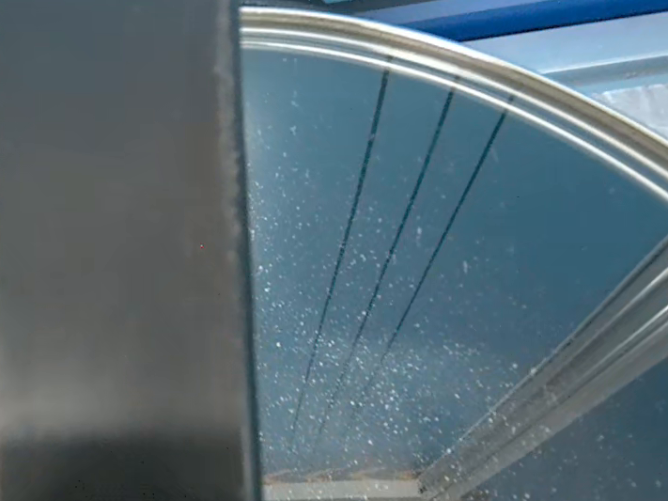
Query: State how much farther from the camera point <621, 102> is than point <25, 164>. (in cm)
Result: Approximately 22.8 centimeters
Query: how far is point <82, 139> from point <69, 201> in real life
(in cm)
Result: Approximately 0.7 centimeters
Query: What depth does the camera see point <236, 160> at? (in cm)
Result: Approximately 7.7 centimeters
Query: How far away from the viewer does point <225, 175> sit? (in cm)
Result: Approximately 7.6 centimeters
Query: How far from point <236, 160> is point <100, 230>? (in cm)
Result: Approximately 1.8 centimeters
